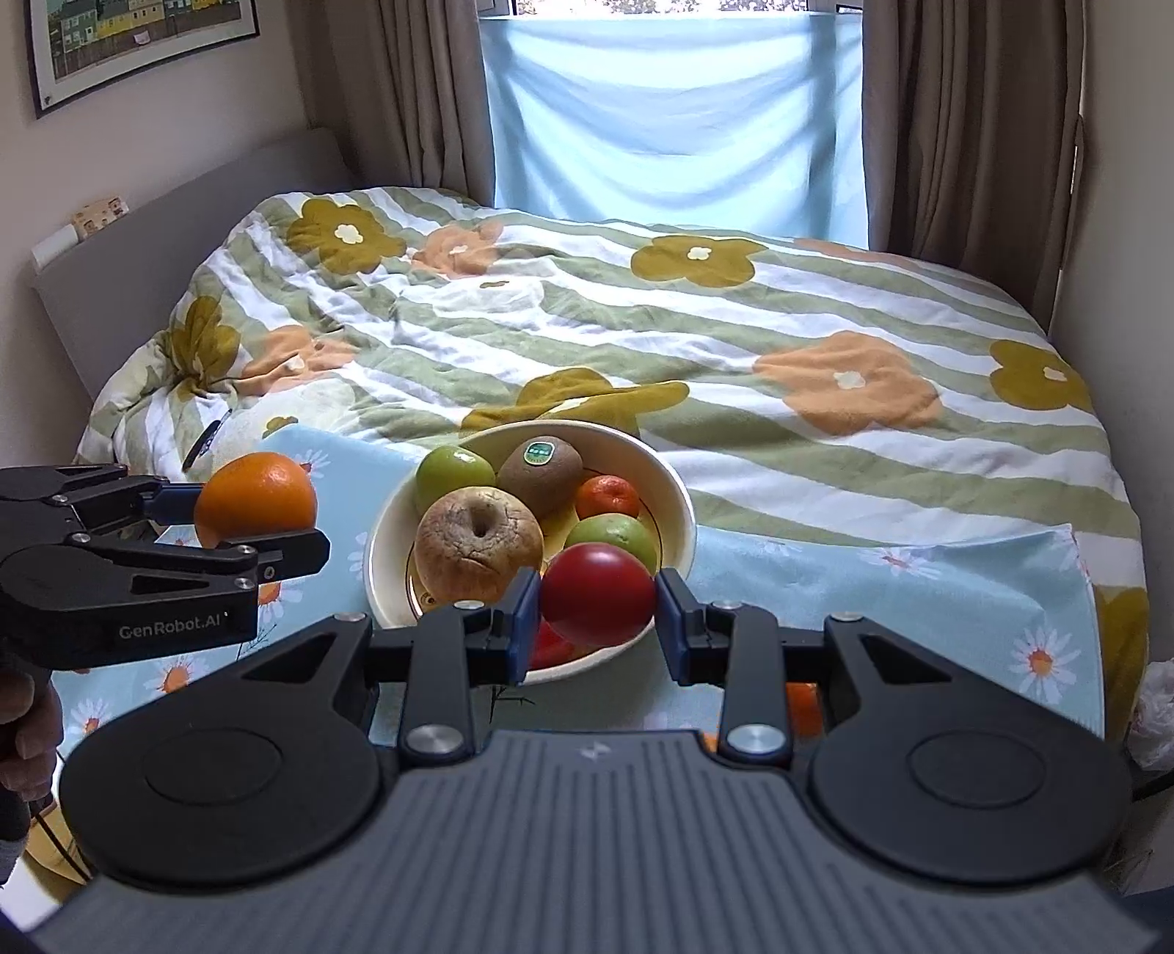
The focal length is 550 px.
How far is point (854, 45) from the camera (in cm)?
98.9
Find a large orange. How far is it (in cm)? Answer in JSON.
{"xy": [263, 492], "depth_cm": 19.3}
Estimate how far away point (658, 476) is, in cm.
34.7
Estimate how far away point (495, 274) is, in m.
1.155
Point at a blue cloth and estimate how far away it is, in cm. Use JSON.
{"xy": [670, 120], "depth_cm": 132.0}
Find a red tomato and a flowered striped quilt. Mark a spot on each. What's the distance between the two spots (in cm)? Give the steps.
Red tomato: at (596, 597), depth ≈ 13.2 cm
Flowered striped quilt: at (825, 392), depth ≈ 72.4 cm
Difference across the image ≈ 35.1 cm
Depth difference = 72.4 − 13.2 = 59.2 cm
Total distance = √(difference across the image² + depth difference²) = √(35.1² + 59.2²) = 68.8 cm
